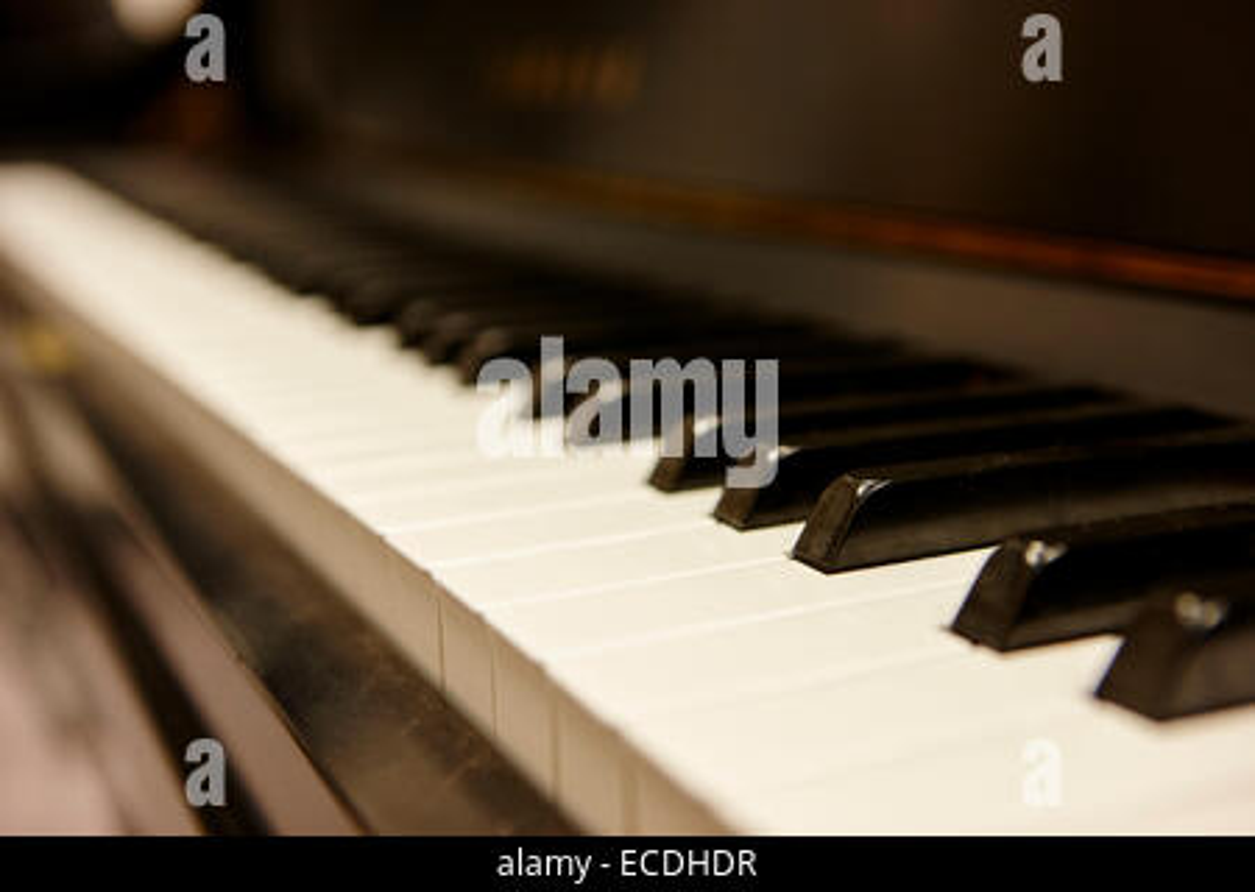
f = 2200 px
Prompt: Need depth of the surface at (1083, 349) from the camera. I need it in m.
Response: Approx. 0.375 metres.

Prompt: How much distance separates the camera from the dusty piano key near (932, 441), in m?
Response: Approx. 0.334 metres.

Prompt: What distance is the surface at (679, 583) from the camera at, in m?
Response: Approx. 0.300 metres.

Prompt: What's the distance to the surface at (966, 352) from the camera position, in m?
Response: Approx. 0.399 metres.

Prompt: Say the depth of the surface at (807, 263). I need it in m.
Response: Approx. 0.443 metres.

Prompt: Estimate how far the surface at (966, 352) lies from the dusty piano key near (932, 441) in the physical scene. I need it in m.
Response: Approx. 0.069 metres.

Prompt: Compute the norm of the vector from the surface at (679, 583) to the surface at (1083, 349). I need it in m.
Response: Approx. 0.109 metres.

